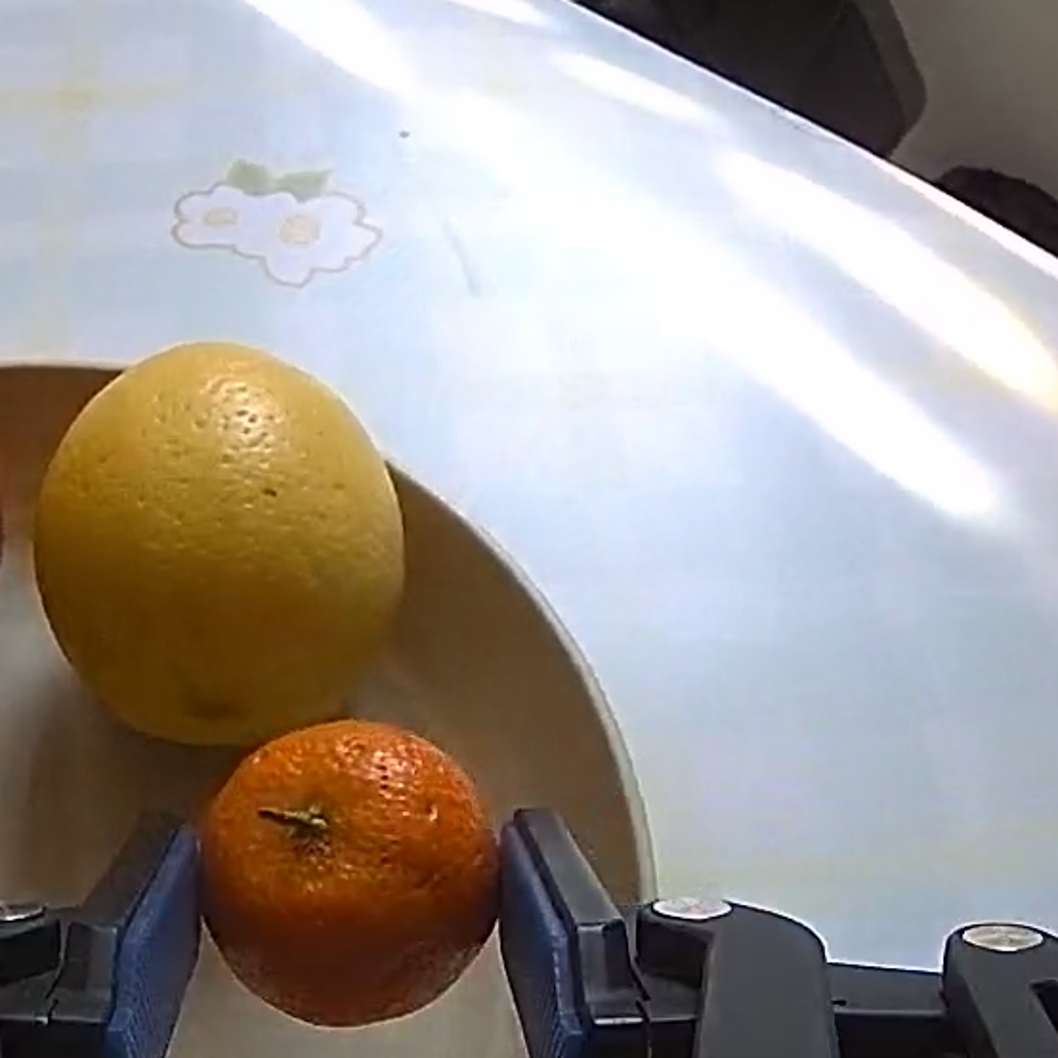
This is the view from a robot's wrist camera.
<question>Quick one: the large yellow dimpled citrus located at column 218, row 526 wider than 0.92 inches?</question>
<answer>yes</answer>
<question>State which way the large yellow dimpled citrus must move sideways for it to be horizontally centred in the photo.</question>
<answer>right</answer>
